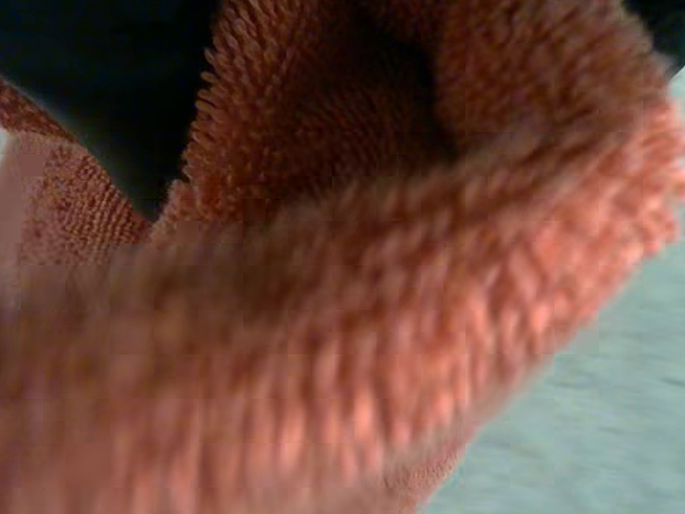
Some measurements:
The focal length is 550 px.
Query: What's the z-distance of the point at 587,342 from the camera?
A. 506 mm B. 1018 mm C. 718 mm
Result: A
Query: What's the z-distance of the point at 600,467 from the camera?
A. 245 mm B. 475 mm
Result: B
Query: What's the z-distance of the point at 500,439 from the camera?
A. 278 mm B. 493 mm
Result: B
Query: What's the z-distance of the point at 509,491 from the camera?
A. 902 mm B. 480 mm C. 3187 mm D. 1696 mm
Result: B
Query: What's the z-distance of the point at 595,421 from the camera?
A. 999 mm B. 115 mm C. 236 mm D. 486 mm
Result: D
